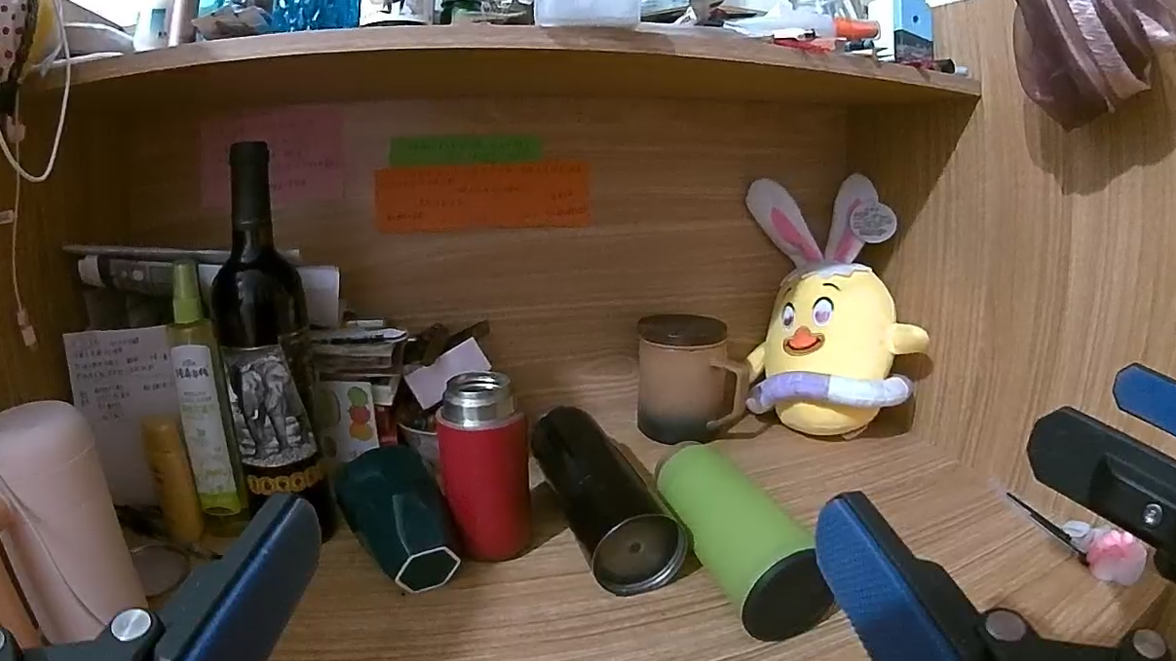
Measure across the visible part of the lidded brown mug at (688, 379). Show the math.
Physical size ~ 10.3 cm
Endpoints: (637, 379), (742, 379)
Size in pixels = 742 - 637 = 105 px
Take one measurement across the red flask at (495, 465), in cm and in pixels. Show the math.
Physical size ~ 6.0 cm
Endpoints: (439, 470), (529, 463)
Size in pixels = sqrt((529 - 439)**2 + (470 - 463)**2) = 90 px
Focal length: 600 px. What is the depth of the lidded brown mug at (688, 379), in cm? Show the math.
Depth = focal length * physical size / size in pixels = 600 * 10.3 / 105 = 58.9 cm
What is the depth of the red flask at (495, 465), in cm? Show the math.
Depth = focal length * physical size / size in pixels = 600 * 6.0 / 90 = 40.0 cm
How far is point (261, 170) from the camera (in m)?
0.35
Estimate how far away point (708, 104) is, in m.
0.59
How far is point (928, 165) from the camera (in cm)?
50.7
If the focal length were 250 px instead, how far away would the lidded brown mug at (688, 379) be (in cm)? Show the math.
Depth = focal length * physical size / size in pixels = 250 * 10.3 / 105 = 24.5 cm
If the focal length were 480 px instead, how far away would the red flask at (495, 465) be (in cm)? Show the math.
Depth = focal length * physical size / size in pixels = 480 * 6.0 / 90 = 32.0 cm
